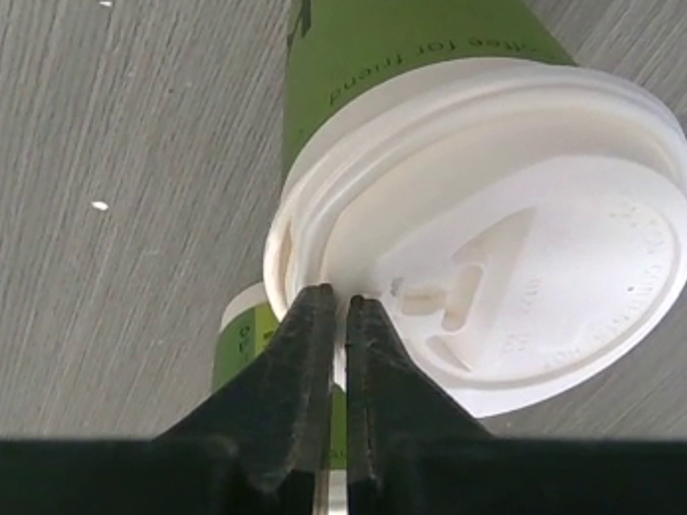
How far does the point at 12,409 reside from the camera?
0.360 meters

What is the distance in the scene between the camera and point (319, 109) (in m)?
0.151

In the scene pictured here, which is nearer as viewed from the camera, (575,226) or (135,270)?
(575,226)

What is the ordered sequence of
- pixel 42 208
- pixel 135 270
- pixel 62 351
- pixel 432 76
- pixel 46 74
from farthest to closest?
1. pixel 62 351
2. pixel 135 270
3. pixel 42 208
4. pixel 46 74
5. pixel 432 76

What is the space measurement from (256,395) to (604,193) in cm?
7.7

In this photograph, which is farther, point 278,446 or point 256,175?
point 256,175

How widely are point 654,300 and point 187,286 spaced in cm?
20.2

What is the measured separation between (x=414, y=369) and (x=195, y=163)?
19.0 centimetres

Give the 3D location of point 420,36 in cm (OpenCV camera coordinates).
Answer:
(1.5, -4.3, 14.9)

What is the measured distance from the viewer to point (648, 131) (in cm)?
13.4

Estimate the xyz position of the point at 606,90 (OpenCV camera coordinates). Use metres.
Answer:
(0.045, -0.029, 0.131)

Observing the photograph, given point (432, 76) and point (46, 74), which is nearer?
point (432, 76)

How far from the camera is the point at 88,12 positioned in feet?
0.743

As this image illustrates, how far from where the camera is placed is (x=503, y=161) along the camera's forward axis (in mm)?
128

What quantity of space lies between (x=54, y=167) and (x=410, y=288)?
169mm

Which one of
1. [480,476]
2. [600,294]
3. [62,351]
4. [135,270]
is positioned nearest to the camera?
[480,476]

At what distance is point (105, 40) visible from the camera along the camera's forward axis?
23.4 centimetres

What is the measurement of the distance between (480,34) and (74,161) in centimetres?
16.8

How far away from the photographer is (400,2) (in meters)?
0.165

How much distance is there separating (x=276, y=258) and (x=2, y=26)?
132mm

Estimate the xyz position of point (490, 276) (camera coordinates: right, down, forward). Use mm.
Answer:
(28, 3, 147)

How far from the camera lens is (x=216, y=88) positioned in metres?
0.252

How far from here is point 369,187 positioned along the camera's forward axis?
0.133m
